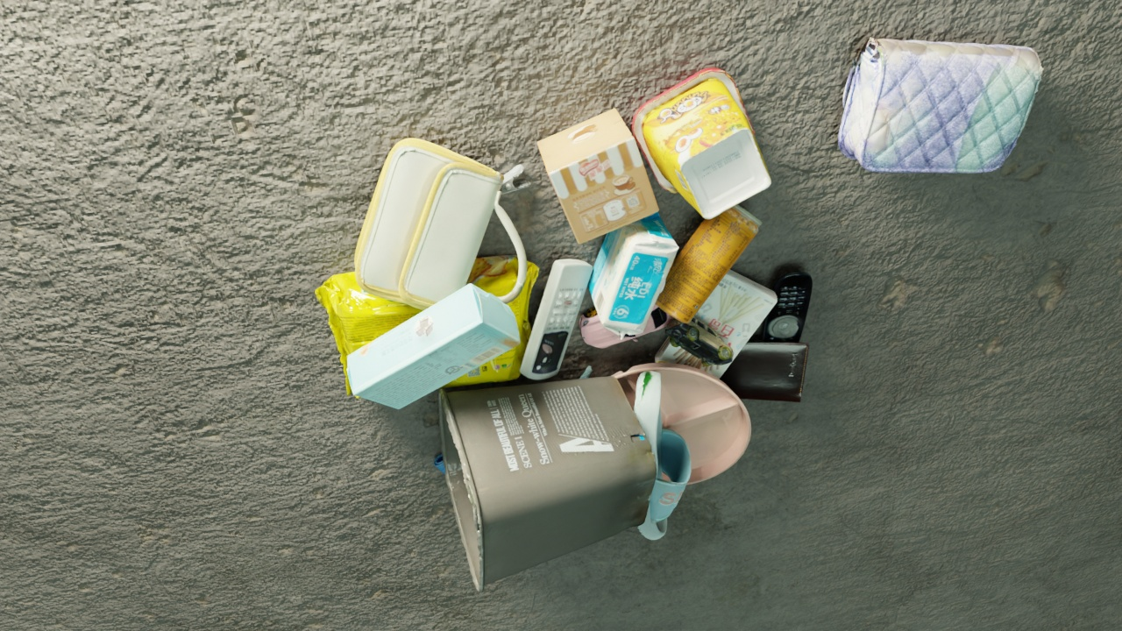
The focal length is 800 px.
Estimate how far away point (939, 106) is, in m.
0.829
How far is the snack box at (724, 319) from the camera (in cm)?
101.9
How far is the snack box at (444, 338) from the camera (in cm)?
84.7
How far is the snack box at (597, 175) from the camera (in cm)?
84.5
